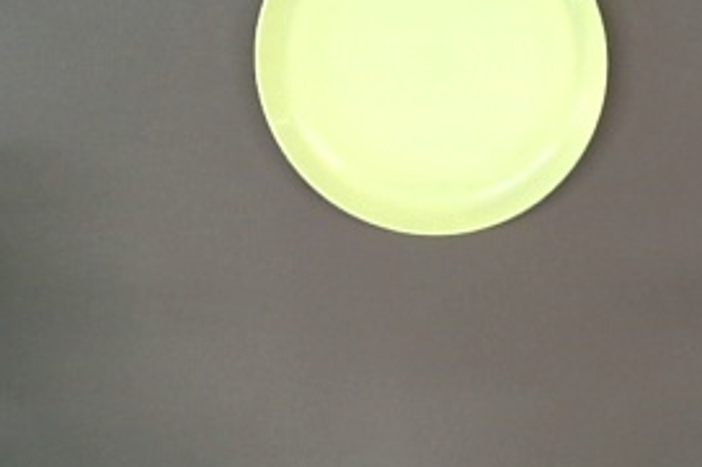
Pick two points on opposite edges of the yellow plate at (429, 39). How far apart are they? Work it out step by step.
Physical span ≈ 18.5 cm
Opposite edges: (256, 60), (605, 60)
Apparent span = 605 − 256 = 349 px
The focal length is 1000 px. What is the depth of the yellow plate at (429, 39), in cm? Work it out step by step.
Depth = focal length × physical span / apparent span = 1000 × 18.5 / 349 = 53.0 cm
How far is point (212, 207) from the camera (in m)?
0.576
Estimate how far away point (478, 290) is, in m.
0.588
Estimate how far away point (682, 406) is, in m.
0.610
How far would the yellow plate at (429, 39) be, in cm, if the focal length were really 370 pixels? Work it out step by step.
Depth = focal length × physical span / apparent span = 370 × 18.5 / 349 = 19.6 cm
